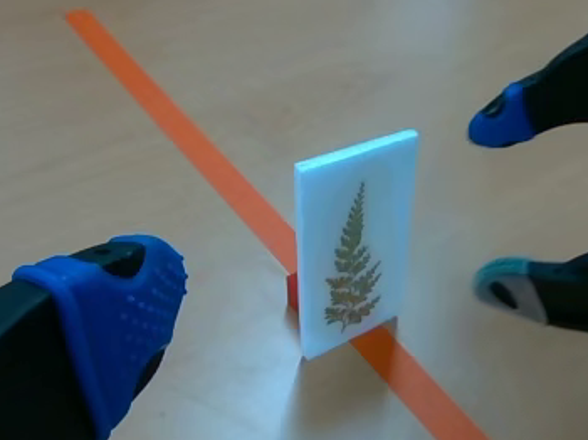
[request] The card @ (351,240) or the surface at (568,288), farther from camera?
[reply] card @ (351,240)
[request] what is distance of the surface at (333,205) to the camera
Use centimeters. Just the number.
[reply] 26.8
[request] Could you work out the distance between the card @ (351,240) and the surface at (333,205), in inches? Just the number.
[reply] 0.9
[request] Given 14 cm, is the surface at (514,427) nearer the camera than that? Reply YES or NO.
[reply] NO
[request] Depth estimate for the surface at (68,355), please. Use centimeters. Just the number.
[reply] 9.1
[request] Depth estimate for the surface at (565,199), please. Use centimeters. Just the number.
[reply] 38.6
